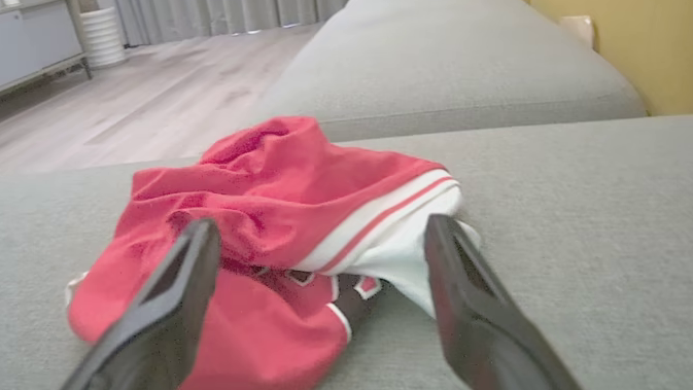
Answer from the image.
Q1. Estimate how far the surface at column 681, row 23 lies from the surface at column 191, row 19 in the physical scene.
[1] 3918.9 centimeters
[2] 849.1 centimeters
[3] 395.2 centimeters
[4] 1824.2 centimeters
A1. 3

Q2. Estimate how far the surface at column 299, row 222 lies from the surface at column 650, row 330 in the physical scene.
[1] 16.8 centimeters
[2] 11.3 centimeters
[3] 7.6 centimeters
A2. 1

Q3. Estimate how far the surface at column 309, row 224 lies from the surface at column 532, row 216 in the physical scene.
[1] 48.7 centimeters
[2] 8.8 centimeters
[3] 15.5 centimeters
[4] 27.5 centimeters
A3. 3

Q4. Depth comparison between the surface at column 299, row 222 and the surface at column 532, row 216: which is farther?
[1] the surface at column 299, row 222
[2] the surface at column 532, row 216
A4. 2

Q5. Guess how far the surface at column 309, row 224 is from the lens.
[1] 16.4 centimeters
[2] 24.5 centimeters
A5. 2

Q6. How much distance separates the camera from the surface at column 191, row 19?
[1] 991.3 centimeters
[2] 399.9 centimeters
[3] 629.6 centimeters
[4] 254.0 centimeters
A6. 2

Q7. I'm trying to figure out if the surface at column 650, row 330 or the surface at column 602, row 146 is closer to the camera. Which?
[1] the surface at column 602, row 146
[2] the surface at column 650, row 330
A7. 2

